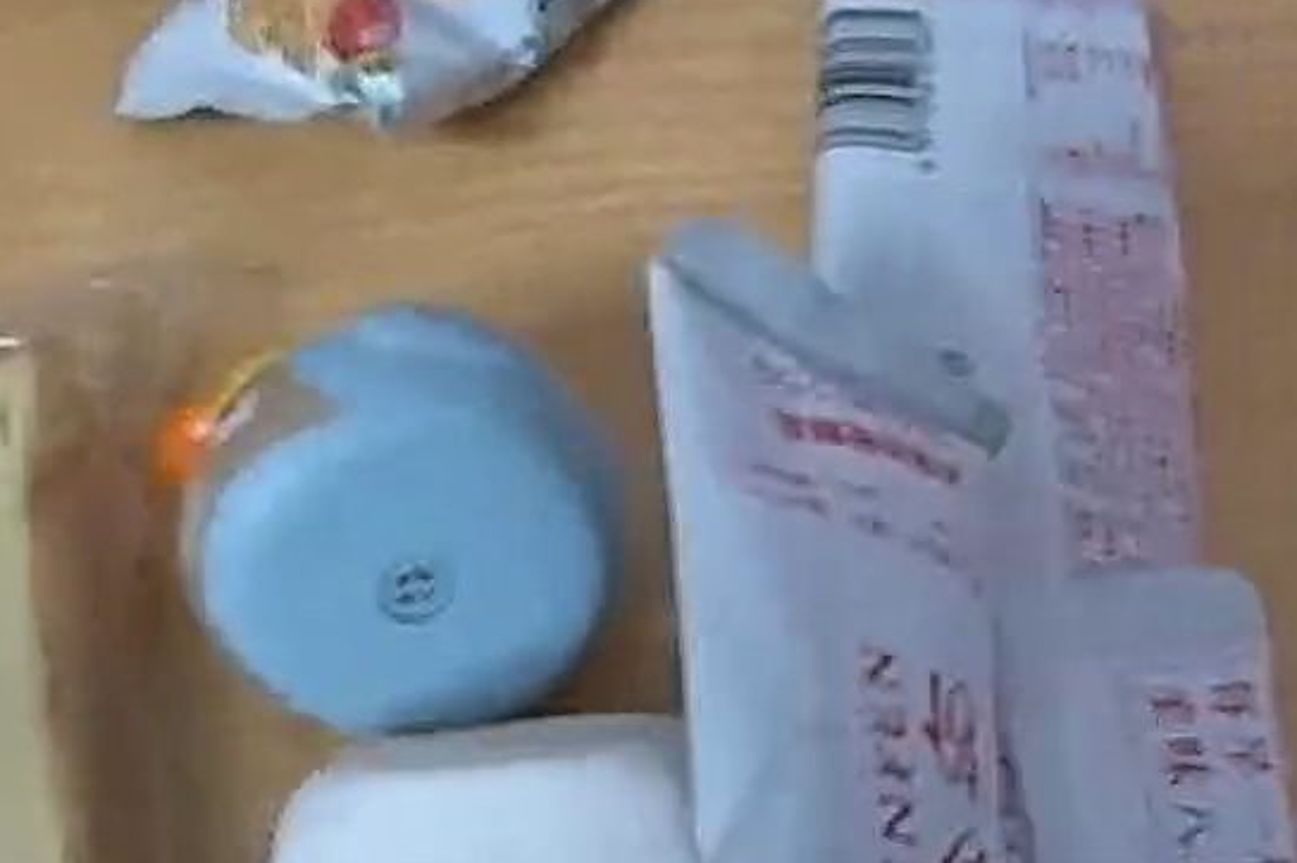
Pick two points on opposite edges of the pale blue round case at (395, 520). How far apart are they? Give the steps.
Physical size ≈ 4.2 cm
Edge pixels: (184, 543), (621, 496)
Size in pixels = √((621 - 184)² + (543 - 496)²) = 440 px
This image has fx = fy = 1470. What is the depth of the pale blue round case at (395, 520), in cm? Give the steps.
Distance from the camera = focal length × physical size / size in pixels = 1470 × 4.2 / 440 = 14.0 cm
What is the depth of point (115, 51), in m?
0.189
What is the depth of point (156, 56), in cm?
17.9
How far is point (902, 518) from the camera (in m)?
0.131
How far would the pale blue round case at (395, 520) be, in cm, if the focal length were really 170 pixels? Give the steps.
Distance from the camera = focal length × physical size / size in pixels = 170 × 4.2 / 440 = 1.6 cm
